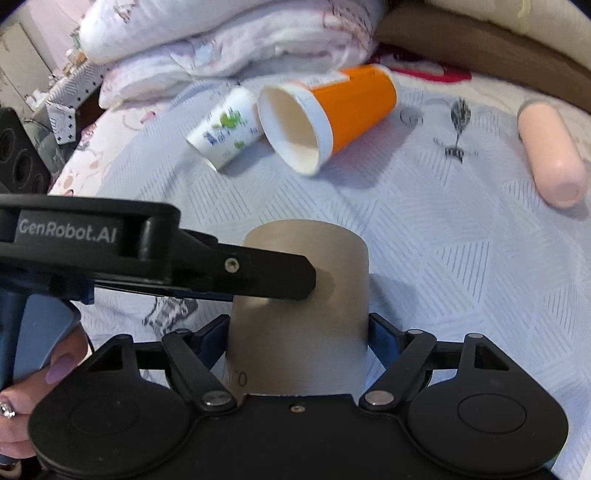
How much more distant from the viewpoint is pixel column 115, row 181 than pixel column 401, row 206?
Options: 89 mm | 41 mm | 60 mm | 132 mm
132 mm
Report the depth value at pixel column 470, row 220.
Options: 318 mm | 192 mm
192 mm
pixel column 484, row 388 further from lens than pixel column 416, row 55
Options: Yes | No
No
What is the direct line distance between pixel column 144, row 81 and pixel column 416, row 55?
Options: 530 mm | 275 mm
530 mm
Pixel column 256, row 331 vs pixel column 144, row 81: is the first one nearer the camera?
Options: No | Yes
Yes
What is the distance between pixel column 115, row 181 and pixel column 401, row 206, measured point to point?
Options: 247 mm | 398 mm
398 mm
Distance of pixel column 484, row 388 relative to pixel column 470, row 220?
Options: 179 mm | 348 mm
179 mm
